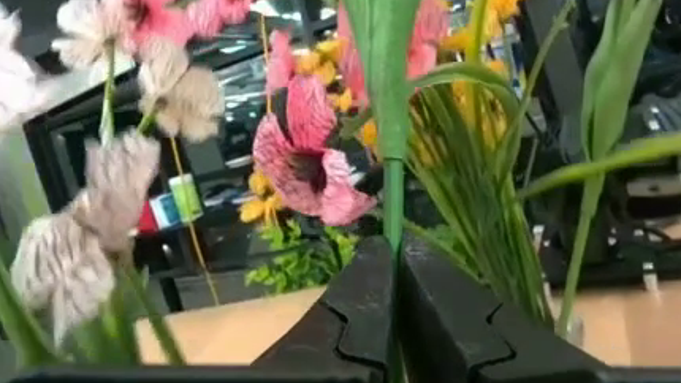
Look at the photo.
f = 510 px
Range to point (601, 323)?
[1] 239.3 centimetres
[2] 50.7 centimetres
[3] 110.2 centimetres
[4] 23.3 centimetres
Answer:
2
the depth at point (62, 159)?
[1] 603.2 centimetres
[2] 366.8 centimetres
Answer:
2
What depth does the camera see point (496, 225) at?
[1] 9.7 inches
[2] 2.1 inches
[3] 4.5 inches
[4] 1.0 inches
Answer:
1
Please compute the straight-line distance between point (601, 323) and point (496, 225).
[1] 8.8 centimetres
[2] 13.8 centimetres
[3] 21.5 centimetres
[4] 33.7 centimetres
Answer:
4
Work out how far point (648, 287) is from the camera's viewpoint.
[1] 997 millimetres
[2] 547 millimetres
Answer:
2
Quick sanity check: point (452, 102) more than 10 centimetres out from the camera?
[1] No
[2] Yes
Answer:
2
